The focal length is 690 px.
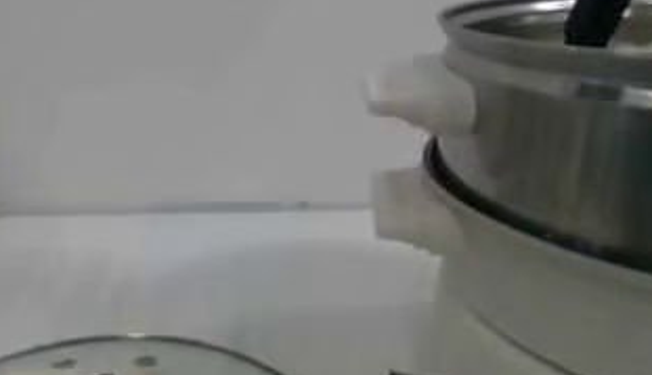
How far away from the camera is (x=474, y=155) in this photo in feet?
1.037

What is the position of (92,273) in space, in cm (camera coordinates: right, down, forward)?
(-20.3, 7.5, 57.7)

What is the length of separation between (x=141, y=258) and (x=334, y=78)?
253mm

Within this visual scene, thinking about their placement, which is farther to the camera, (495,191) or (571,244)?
(495,191)

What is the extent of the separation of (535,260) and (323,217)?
1.404 feet

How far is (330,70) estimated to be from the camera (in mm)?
682

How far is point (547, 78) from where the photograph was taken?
270mm

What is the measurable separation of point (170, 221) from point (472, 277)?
0.427 meters

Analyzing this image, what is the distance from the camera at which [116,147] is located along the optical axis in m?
0.692

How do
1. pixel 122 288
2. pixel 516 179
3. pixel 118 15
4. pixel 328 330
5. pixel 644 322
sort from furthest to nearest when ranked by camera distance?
1. pixel 118 15
2. pixel 122 288
3. pixel 328 330
4. pixel 516 179
5. pixel 644 322

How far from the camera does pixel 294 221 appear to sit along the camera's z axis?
69.6 cm

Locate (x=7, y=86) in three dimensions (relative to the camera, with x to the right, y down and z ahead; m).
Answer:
(-0.319, -0.102, 0.660)

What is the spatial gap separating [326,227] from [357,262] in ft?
0.264

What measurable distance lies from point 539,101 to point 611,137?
0.100ft

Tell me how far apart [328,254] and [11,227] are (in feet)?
1.072

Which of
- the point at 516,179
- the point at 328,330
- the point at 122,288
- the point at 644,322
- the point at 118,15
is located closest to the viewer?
the point at 644,322

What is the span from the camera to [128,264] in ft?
1.955

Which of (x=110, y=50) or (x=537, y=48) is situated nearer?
(x=537, y=48)

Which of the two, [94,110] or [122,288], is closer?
[122,288]

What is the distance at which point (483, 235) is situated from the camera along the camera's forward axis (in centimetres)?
31.0

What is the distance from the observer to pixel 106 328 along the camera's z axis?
49.4 centimetres

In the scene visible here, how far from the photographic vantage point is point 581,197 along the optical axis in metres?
0.267

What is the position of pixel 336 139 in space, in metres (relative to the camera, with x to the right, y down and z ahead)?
(0.007, -0.047, 0.706)
